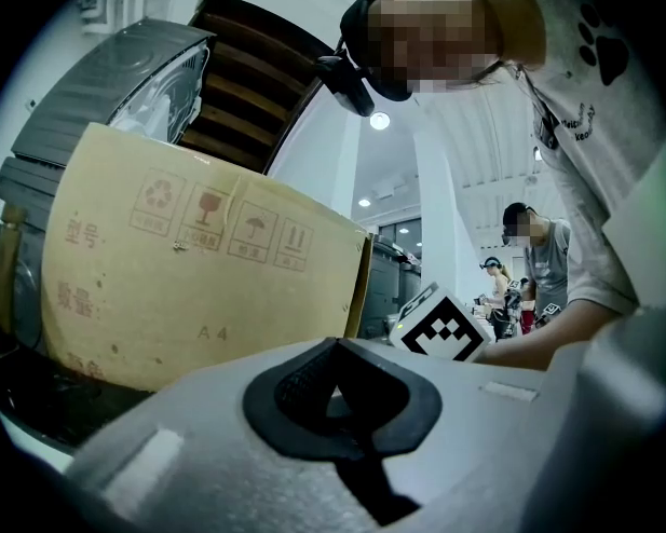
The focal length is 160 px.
Query: does pixel column 307, row 272 sit closer to the lens than pixel column 338, row 282 does
Result: yes
Query: Checking: how far is pixel column 191, row 356 from my camera right now, in centimeters? Round it. Number only.
Result: 15
Query: Estimate the camera's range to pixel column 259, row 160. Report lengths in centimeters. Round it. Number only.
Result: 141
Query: Say the depth of pixel column 396, row 290. Report lengths in centimeters. Round it. Number only.
Result: 100
Query: If I'm looking through this camera, how far away is pixel column 467, row 187, in centimeters? Round it. Number only.
Result: 204
Query: Roughly how far is pixel column 467, row 187 from pixel column 307, row 272 in the actual scene, in centimeters? Round it. Number only.
Result: 315
Query: Please report the distance between the lens and pixel column 214, row 209. Report lengths in centimeters. Round it. Number only.
Result: 15
